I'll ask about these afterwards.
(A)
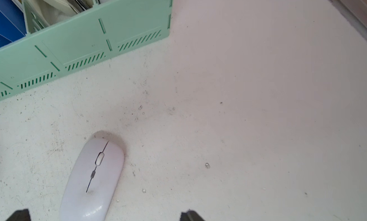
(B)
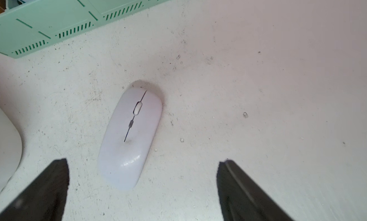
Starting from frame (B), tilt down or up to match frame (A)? Up.
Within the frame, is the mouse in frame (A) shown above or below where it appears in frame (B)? Below.
